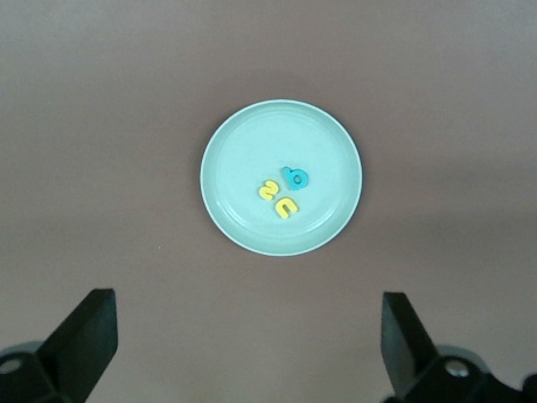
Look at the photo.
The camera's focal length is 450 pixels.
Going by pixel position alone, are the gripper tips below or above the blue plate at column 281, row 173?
below

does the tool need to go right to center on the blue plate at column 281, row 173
yes

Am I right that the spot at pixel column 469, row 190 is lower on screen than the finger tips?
no

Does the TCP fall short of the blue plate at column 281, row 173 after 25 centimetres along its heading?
yes

